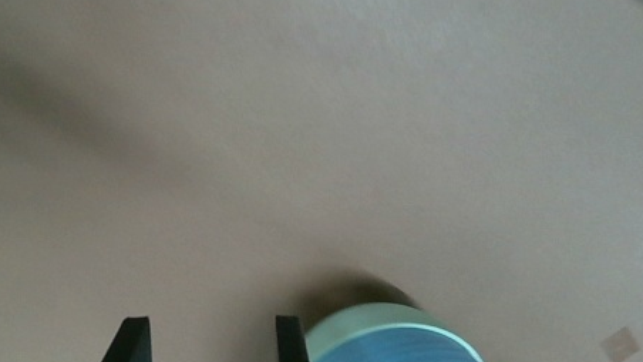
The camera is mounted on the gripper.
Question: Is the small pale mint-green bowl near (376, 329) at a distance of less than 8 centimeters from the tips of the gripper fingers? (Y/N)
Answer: N

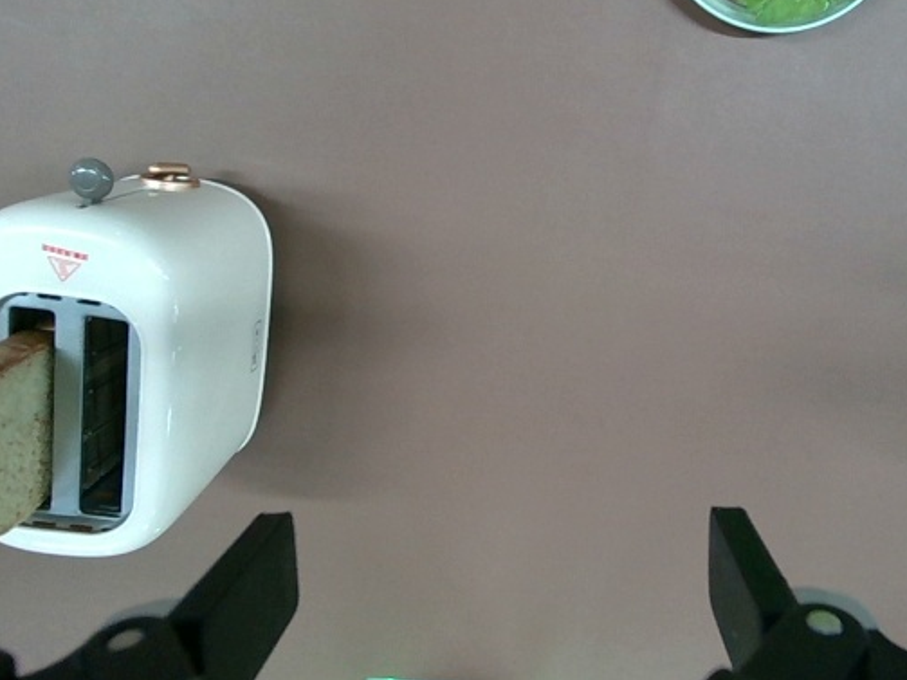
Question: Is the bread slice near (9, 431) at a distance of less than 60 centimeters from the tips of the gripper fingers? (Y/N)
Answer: Y

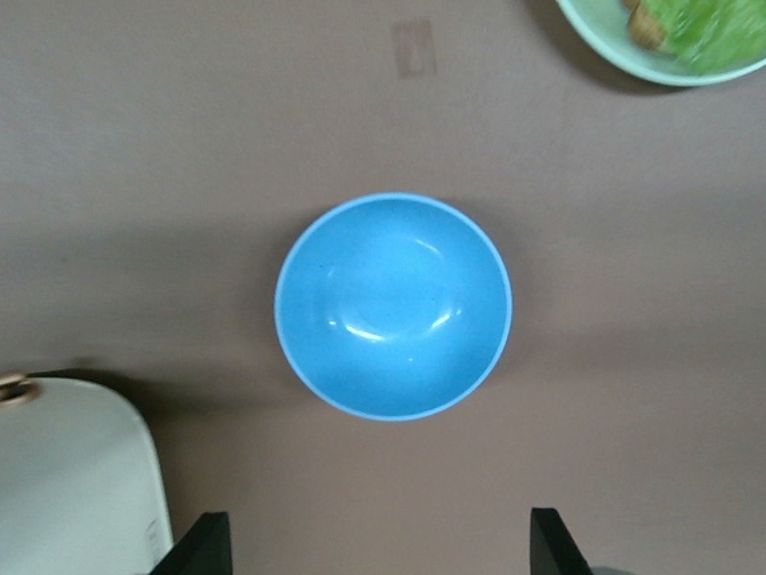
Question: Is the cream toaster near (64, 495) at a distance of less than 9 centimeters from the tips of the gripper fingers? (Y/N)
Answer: N

